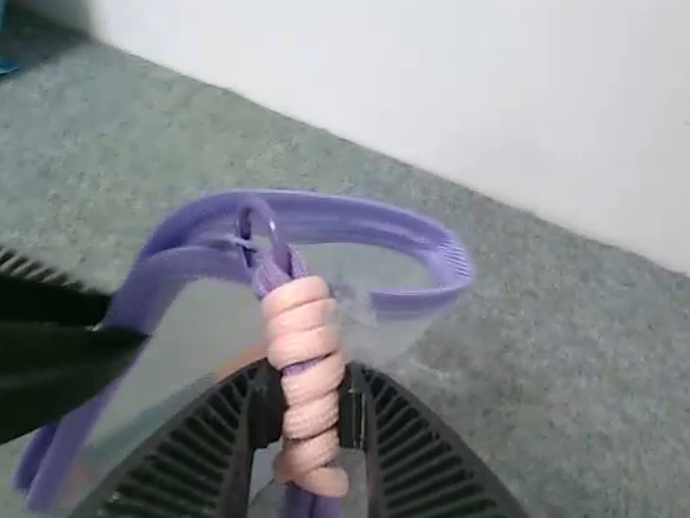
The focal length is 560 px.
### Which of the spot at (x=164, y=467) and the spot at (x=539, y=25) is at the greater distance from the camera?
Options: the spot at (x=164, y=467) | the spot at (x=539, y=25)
the spot at (x=539, y=25)

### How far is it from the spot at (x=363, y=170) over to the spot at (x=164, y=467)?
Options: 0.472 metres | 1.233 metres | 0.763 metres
0.472 metres

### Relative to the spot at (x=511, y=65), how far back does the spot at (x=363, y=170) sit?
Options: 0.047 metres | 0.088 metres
0.088 metres

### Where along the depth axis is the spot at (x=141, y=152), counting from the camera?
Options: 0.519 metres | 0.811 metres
0.519 metres

